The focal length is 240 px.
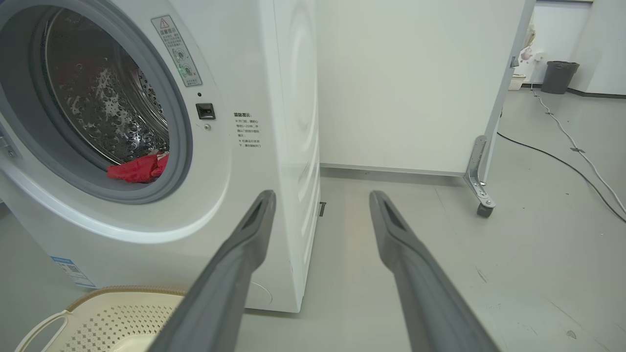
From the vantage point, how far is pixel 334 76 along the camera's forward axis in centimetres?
76.8

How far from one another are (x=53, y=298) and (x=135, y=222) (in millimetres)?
413

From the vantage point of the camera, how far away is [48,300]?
551mm

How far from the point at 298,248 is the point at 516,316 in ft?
1.638

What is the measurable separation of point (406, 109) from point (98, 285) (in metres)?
0.971

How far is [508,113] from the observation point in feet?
5.532

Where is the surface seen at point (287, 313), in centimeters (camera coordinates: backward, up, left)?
(-52.2, -30.0, 5.4)

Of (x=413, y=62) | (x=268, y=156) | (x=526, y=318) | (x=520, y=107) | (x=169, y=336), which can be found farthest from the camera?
(x=520, y=107)

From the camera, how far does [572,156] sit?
1.107 m

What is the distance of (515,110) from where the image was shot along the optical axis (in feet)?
5.766

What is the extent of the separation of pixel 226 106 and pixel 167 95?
0.275ft

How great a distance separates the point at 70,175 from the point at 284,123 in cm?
38.8

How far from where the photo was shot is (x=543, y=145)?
1.224 metres

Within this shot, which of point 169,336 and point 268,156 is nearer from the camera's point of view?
point 169,336

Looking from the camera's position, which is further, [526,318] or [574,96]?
[574,96]

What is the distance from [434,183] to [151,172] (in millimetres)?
937

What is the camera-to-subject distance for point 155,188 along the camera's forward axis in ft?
1.231

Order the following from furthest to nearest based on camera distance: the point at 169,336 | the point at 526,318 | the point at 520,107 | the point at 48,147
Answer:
the point at 520,107 > the point at 526,318 > the point at 48,147 > the point at 169,336

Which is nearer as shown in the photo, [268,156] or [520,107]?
[268,156]

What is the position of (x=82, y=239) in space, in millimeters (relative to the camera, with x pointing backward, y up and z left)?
(-443, -121, 443)

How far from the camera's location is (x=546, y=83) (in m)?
2.275

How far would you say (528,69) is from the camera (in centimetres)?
238.2

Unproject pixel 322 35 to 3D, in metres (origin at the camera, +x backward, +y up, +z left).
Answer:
(-0.709, 0.423, -0.029)
